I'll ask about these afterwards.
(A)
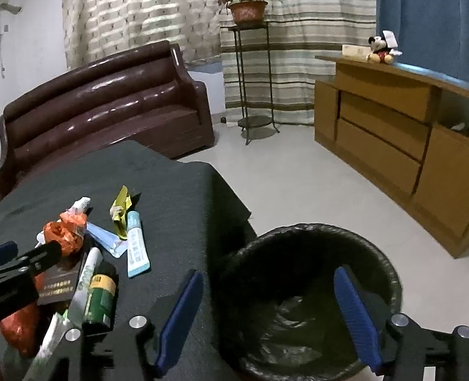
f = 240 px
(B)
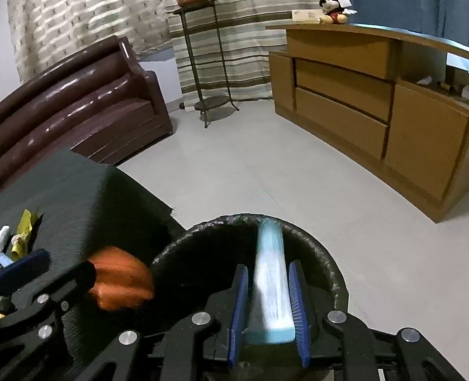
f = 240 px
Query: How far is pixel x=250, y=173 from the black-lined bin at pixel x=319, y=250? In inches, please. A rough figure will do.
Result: 39 inches.
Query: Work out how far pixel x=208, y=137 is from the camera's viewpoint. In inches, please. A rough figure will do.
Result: 64 inches.
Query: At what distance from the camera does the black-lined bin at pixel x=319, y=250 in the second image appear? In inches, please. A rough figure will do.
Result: 9 inches.
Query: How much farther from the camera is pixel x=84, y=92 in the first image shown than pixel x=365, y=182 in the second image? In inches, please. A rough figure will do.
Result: 28 inches.
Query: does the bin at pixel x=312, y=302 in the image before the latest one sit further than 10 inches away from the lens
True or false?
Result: True.
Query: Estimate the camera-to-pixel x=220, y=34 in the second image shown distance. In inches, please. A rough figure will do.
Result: 65 inches.
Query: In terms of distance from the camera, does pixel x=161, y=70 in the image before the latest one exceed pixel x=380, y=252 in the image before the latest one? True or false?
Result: True.
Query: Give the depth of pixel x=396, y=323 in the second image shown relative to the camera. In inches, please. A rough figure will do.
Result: 20 inches.
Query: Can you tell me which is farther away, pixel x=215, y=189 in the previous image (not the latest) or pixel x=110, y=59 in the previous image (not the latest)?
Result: Pixel x=110, y=59 in the previous image (not the latest).
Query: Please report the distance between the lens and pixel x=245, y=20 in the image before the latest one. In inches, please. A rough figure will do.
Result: 56 inches.
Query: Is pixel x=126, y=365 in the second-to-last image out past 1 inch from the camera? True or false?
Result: True.
